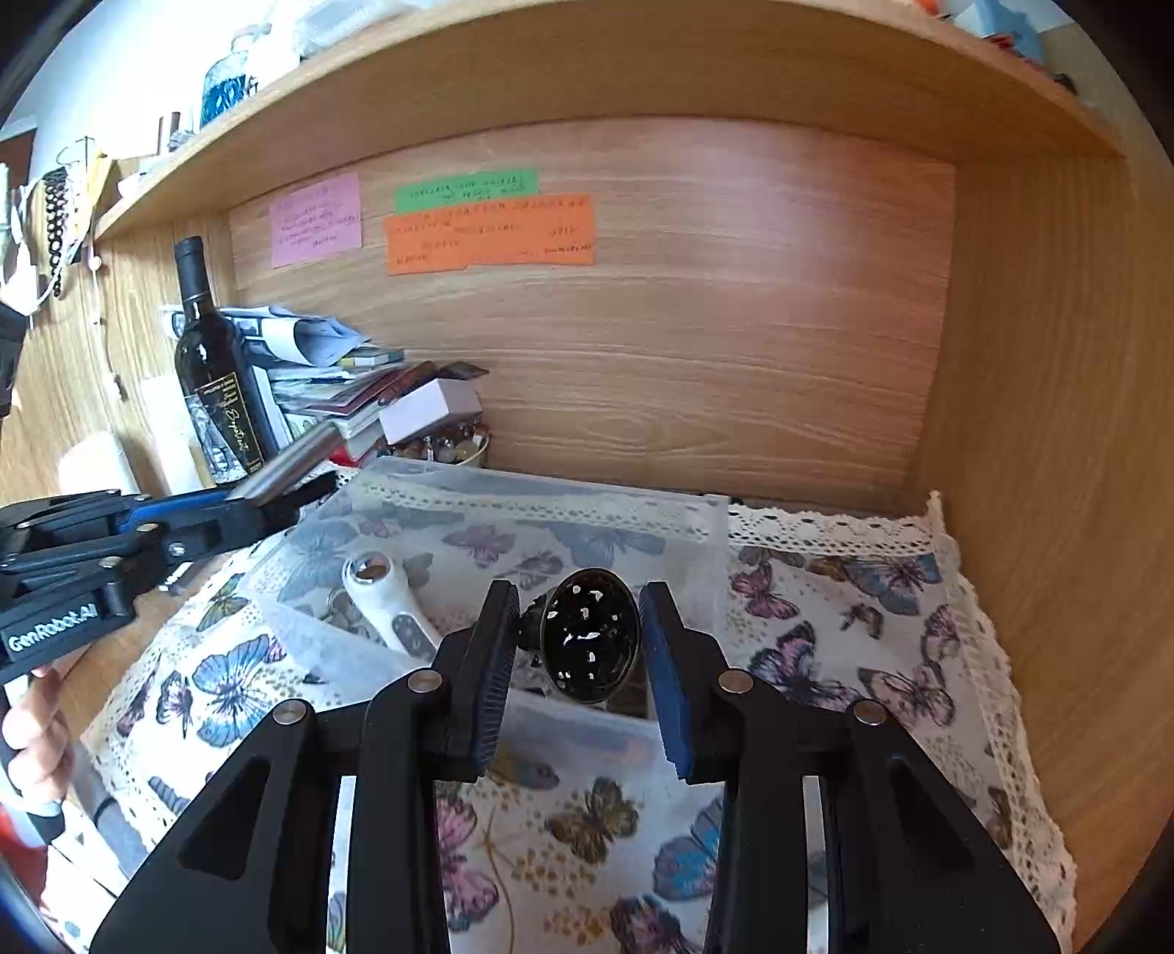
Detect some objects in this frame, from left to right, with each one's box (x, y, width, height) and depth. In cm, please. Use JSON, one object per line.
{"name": "dark wine bottle", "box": [175, 236, 102, 248], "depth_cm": 29.1}
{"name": "clear plastic box", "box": [241, 457, 488, 244], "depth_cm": 36.6}
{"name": "pink sticky note", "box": [269, 173, 93, 95], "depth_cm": 36.7}
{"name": "stack of papers", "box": [269, 369, 119, 43], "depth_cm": 33.8}
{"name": "white handheld device", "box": [343, 551, 99, 109], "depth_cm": 25.8}
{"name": "white small box", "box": [379, 379, 103, 66], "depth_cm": 37.4}
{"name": "orange sticky note", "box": [384, 194, 212, 80], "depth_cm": 33.9}
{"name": "green sticky note", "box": [395, 169, 144, 45], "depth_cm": 33.8}

